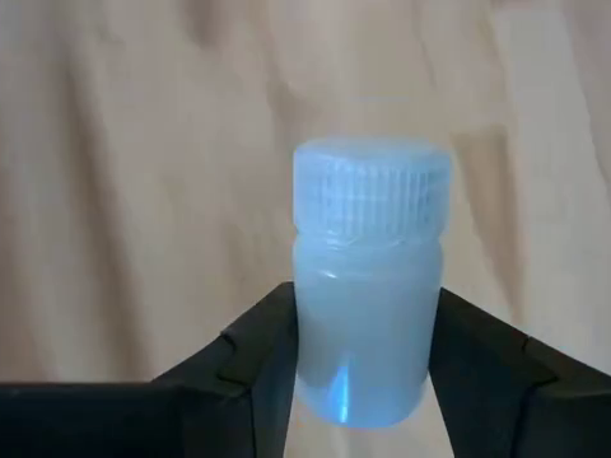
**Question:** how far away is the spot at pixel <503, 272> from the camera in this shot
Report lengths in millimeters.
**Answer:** Roughly 225 mm

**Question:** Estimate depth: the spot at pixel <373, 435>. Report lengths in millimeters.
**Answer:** Roughly 219 mm

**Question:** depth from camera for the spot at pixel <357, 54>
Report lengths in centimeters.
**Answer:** Roughly 22.5 cm

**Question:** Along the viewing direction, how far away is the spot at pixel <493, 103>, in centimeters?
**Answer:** Roughly 22.8 cm

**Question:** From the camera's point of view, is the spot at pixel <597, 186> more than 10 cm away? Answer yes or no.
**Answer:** Yes

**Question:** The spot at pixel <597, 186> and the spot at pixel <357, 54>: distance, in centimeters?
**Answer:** Roughly 15.9 cm

